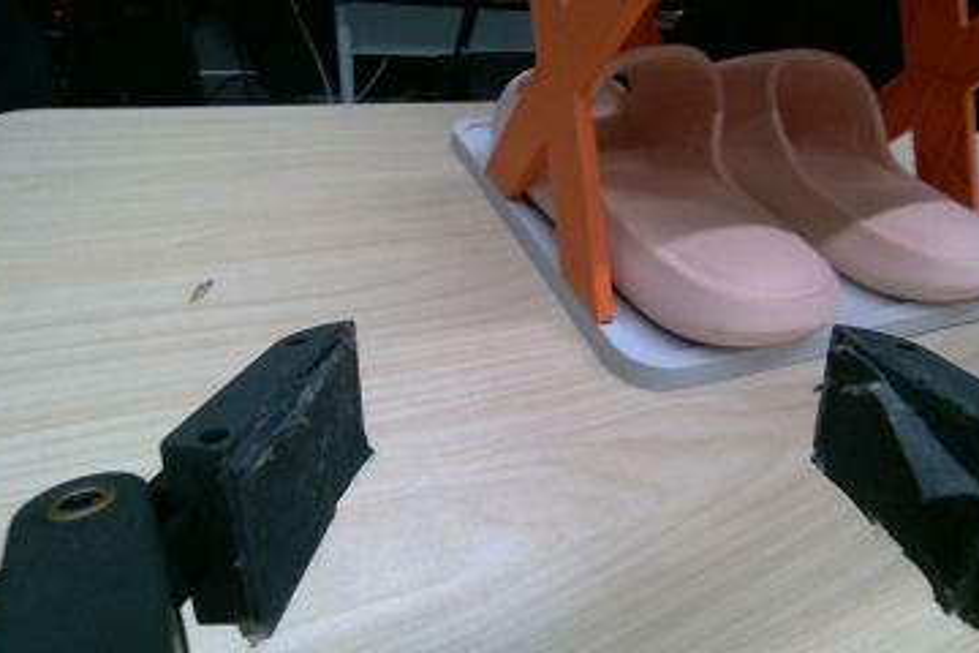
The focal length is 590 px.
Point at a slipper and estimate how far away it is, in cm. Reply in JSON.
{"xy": [904, 240], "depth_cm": 26.8}
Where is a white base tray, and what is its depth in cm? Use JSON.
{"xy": [654, 360], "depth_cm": 22.4}
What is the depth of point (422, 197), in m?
0.33
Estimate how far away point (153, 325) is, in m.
0.22
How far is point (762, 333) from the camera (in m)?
0.22
